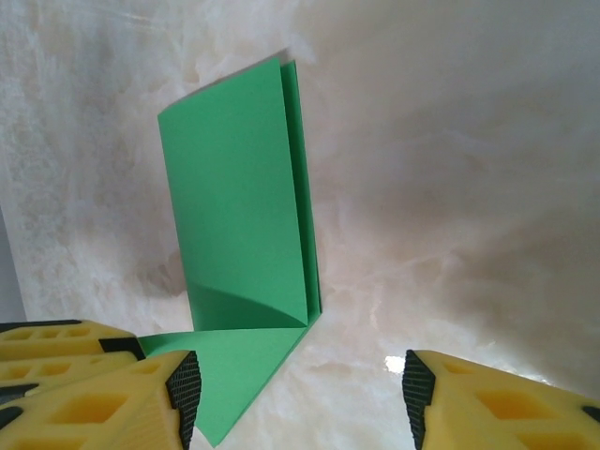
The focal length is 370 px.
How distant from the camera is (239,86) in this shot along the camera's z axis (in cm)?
15.0

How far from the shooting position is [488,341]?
4.01 inches

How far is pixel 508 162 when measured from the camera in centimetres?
9.1

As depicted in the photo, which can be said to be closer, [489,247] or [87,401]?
[87,401]

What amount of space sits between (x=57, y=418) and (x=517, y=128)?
11.4cm

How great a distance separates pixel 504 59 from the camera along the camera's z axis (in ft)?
0.288

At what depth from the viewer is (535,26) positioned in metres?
0.083

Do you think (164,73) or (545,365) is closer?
(545,365)

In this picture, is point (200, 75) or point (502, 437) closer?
point (502, 437)

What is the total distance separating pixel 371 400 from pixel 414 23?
4.87 inches

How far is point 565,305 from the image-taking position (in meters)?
0.088

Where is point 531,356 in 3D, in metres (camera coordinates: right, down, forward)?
(0.060, 0.033, 0.095)

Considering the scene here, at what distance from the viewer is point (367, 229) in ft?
0.401

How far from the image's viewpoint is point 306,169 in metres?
0.136

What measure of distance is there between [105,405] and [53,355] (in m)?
0.112

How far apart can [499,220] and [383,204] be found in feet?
0.111

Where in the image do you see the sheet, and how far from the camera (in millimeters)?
(243,206), 161 millimeters

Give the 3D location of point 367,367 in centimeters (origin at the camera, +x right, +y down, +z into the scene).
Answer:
(2.4, 5.0, 13.3)
